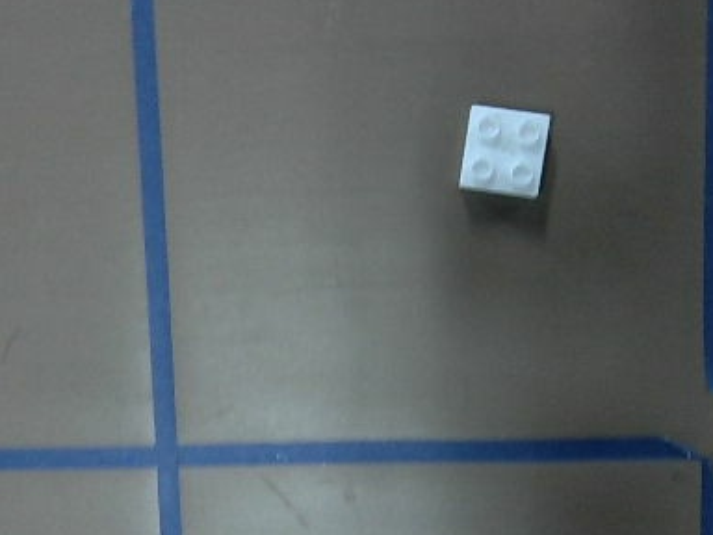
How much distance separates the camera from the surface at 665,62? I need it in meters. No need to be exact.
0.35

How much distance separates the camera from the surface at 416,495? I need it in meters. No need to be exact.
0.38

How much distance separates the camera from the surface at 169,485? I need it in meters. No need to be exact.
0.39

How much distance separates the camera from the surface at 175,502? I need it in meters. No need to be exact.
0.39

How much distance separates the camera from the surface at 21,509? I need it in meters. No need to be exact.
0.40

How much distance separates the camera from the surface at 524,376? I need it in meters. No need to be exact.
0.37

